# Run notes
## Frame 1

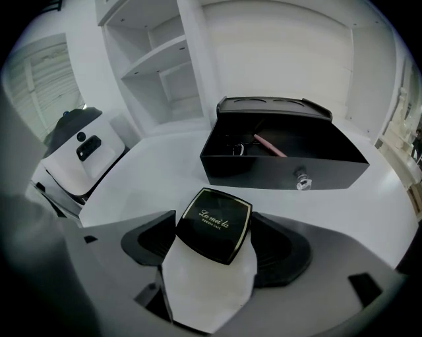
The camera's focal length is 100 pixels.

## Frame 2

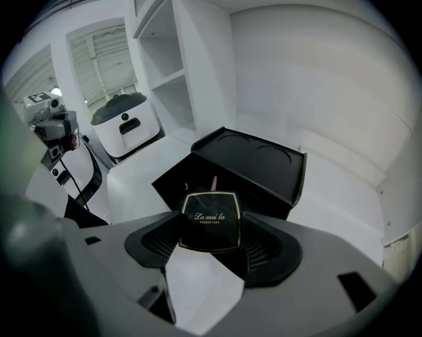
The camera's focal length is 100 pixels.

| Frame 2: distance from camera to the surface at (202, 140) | 0.254 m. |
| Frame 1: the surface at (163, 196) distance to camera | 0.144 m. |
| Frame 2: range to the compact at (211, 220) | 0.089 m. |
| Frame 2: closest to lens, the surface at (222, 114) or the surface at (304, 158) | The surface at (304, 158). |
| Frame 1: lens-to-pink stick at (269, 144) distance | 0.164 m. |
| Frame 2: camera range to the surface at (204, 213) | 0.094 m. |
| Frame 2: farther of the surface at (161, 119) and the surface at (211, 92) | The surface at (161, 119). |
